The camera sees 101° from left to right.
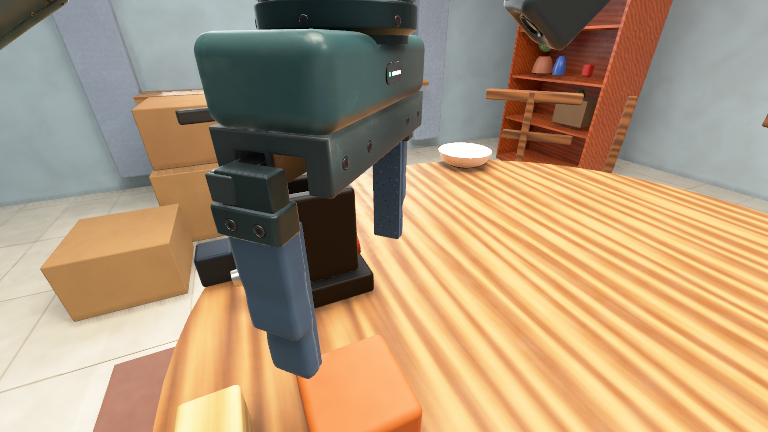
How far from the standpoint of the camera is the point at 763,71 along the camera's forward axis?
251.3 cm

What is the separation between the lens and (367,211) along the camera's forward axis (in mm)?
811

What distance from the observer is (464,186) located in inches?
37.38

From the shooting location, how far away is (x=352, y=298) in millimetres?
534

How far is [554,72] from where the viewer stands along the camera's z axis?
2884 millimetres

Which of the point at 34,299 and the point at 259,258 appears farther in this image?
the point at 34,299

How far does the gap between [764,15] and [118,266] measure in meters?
4.62

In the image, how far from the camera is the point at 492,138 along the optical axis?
4404 mm

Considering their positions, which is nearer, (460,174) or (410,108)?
(410,108)

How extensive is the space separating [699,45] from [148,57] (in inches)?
184.77

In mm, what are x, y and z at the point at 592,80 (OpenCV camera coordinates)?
(1794, -1166, 2753)

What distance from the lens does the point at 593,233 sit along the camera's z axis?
0.71m

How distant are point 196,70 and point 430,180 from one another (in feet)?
8.97

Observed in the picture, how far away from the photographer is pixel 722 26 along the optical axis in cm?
266.8

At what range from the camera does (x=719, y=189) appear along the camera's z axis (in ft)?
9.33

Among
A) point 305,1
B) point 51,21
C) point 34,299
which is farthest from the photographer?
point 51,21

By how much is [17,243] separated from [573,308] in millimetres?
3171

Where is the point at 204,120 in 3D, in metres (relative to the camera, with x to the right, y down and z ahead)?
(-0.724, -0.385, 1.290)

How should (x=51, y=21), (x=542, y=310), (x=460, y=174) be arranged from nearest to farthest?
(x=542, y=310)
(x=460, y=174)
(x=51, y=21)

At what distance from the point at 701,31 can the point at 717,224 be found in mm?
3287

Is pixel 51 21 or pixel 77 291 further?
pixel 51 21

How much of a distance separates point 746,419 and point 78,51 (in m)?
3.52

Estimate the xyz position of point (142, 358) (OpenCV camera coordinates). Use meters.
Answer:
(-1.003, 0.592, 1.329)
